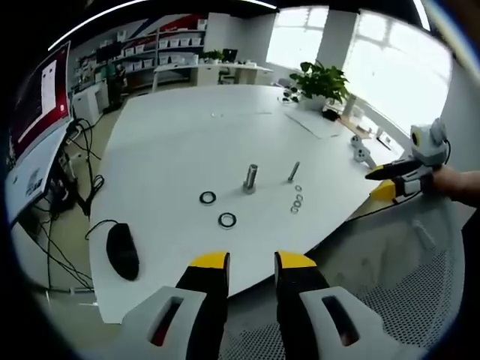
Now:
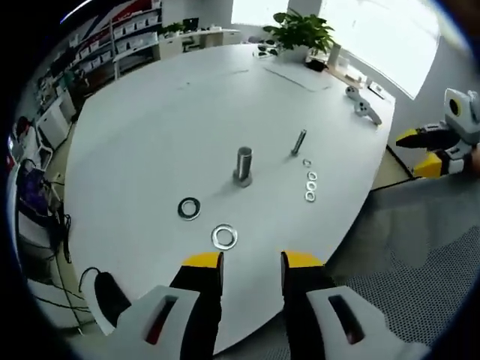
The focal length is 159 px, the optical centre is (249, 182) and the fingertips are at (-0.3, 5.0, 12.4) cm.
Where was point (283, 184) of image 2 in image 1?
[277, 198]
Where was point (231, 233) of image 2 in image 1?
[233, 219]
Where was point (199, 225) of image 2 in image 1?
[212, 210]
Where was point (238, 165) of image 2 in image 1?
[247, 177]
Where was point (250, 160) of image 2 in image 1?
[255, 172]
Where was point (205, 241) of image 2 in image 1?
[214, 221]
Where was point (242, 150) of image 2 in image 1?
[251, 165]
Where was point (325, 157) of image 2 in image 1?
[315, 188]
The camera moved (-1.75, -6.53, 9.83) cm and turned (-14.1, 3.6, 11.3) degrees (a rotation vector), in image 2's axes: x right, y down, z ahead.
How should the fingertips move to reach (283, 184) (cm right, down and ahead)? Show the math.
Same point in image 1: (277, 198)
Lens distortion: small
Without the rotation = (277, 198) rotated by (14.1, -3.6, -11.3) degrees = (266, 154)
Disparity in y = 154 - 184 = -30 px
Pixels from centre = 154 - 182 = -28 px
Depth = (focal length · move down - pixels from centre · move ahead) / disparity = (159 · (-6.53) - (-28) · 9.83) / (-30) = (-1038.27 - (-275.24)) / (-30) = -763.03 / (-30) = 25.4 cm
Right of the camera = (x - centre x) · depth / focal length = (283 - 249) · 25.4 / 159 = 5.4 cm
Down from the camera = (y - centre y) · depth / focal length = (184 - 182) · 25.4 / 159 = 0.3 cm
Offset = (right, down, depth) - fingertips = (5.4, 0.3, 25.4) - (-0.3, 5.0, 12.4) = (5.7, -4.7, 13.0) cm
Between the fingers? no
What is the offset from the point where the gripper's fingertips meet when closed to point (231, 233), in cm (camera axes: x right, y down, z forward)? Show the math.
Same point in image 1: (233, 219)
Lens distortion: small
Without the rotation = (233, 219) rotated by (14.1, -3.6, -11.3) degrees = (227, 183)
Disparity in y = 183 - 233 = -50 px
Pixels from centre = 183 - 182 = 1 px
Depth = (focal length · move down - pixels from centre · move ahead) / disparity = (159 · (-6.53) - 1 · 9.83) / (-50) = (-1038.27 - 9.83) / (-50) = -1048.1 / (-50) = 21.0 cm
Right of the camera ≈ -2.5 cm
Down from the camera ≈ 7.0 cm
Offset = (right, down, depth) - fingertips = (-2.5, 7.0, 21.0) - (-0.3, 5.0, 12.4) = (-2.2, 2.0, 8.6) cm
Between the fingers? no
